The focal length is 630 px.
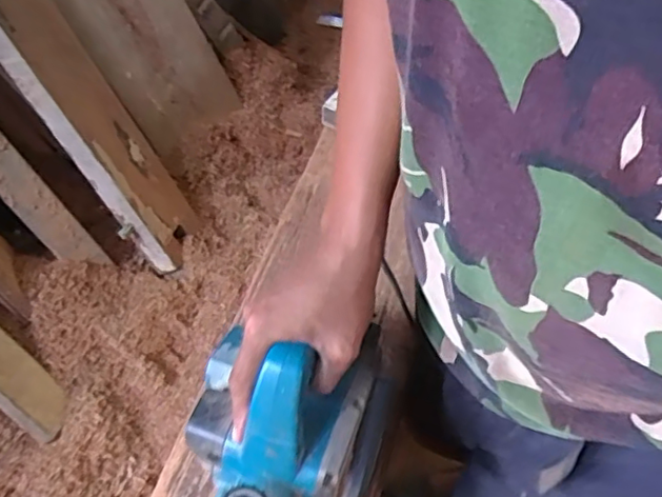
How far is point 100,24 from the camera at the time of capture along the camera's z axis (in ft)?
3.765

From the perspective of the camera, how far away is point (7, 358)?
103.7cm

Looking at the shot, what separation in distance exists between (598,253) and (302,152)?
120.3 centimetres

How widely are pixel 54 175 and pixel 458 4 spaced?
40.85 inches

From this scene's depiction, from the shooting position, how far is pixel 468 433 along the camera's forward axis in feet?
2.046

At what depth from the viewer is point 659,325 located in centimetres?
29.3

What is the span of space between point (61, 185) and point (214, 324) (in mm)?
386

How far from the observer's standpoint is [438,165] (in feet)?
1.096

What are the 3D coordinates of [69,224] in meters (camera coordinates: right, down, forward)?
(-0.486, -0.044, 1.133)

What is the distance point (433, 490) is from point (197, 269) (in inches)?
24.32

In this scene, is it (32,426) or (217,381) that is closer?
(217,381)

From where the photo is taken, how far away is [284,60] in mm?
1598

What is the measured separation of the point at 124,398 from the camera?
1.131 metres

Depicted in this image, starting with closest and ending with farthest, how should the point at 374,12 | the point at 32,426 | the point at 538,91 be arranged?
the point at 538,91, the point at 374,12, the point at 32,426

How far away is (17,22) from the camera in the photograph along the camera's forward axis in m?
0.984

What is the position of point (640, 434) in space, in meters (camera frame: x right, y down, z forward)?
(0.201, 0.122, 0.435)

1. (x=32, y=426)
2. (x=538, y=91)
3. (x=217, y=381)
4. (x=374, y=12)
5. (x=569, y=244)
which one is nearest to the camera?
(x=538, y=91)

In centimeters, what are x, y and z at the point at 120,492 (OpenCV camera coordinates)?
(-36.5, 41.7, 106.4)

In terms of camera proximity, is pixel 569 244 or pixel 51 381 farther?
pixel 51 381

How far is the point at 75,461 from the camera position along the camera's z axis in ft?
3.428

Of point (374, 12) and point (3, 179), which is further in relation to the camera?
point (3, 179)

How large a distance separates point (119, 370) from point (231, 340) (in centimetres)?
67.2
